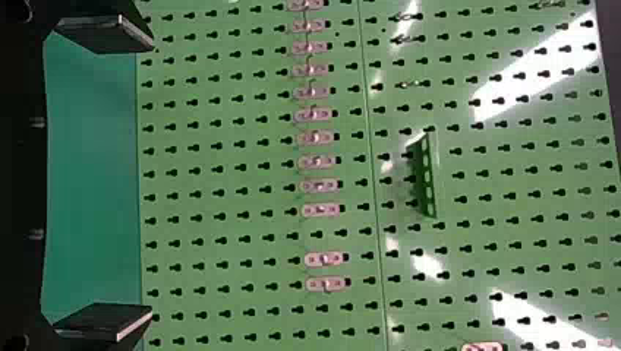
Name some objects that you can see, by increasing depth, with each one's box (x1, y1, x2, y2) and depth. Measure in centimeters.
1. green slotted bracket: [138, 0, 621, 351], 65.8 cm
2. small metal hook: [395, 80, 420, 89], 67.4 cm
3. small metal hook: [390, 34, 413, 45], 67.5 cm

